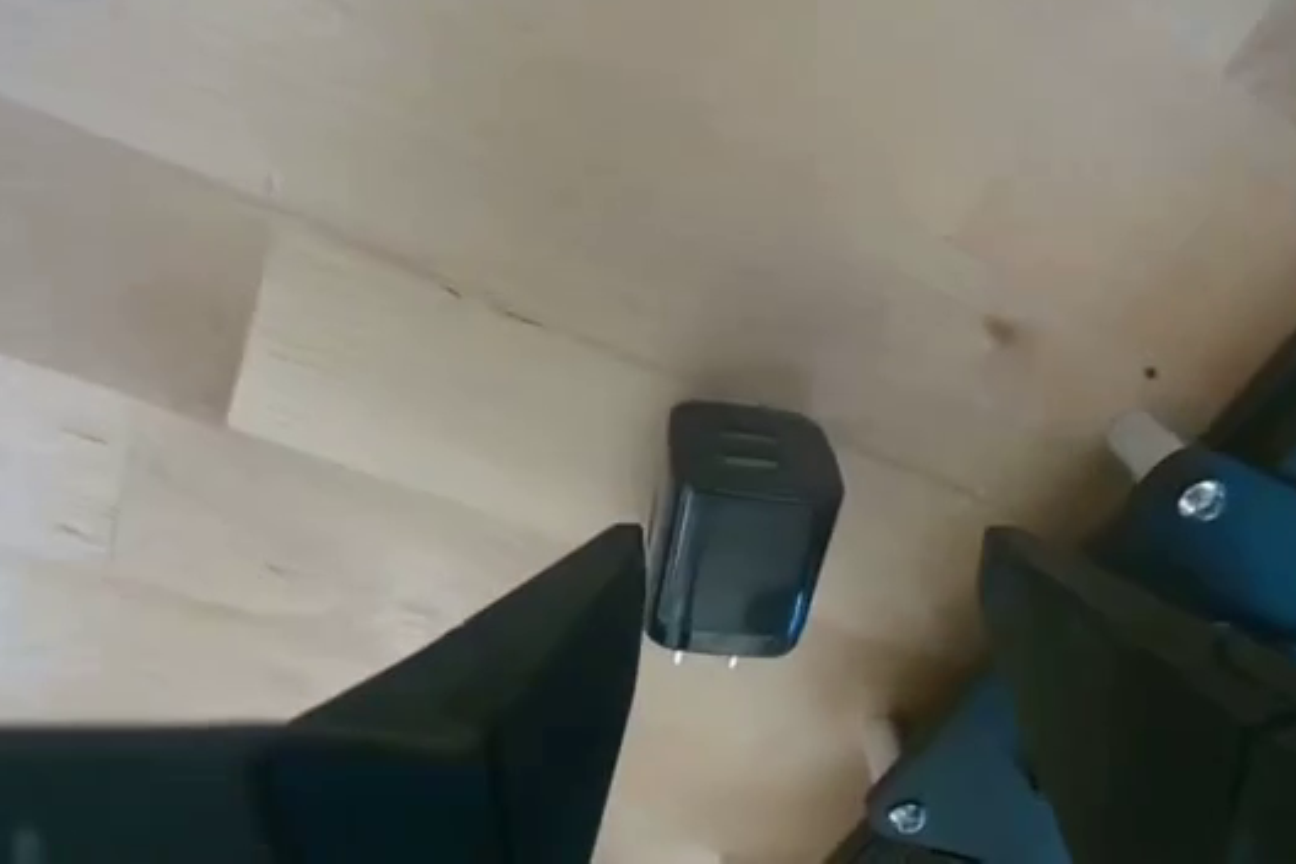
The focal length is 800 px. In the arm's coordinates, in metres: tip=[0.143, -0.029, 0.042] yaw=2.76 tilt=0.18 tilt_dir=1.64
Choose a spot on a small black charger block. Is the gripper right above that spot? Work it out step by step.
Small black charger block: pixel (740, 531)
Going straight down, the gripper lands at: (789, 458)
Gap right in the image ≈ -0.009 m
Gap up in the image ≈ -0.008 m
Image right, in the arm's axes = (cos(yaw), sin(yaw)) = (cos(2.76), sin(2.76)) = (-0.928, 0.372)
Image up, in the arm's axes = (-sin(yaw), cos(yaw)) = (-0.372, -0.928)
Move = gap right × image right + gap up × image up = -0.009 × (-0.928, 0.372) + (-0.008) × (-0.372, -0.928) = (0.011, 0.004) m
Goal = tip + move = (0.143, -0.029) + (0.011, 0.004) = (0.154, -0.025) m
Length of the move = √(0.011² + 0.004²) = 0.012 m
Lined up (within 0.02 m)? 0.012 < 0.02, so yes
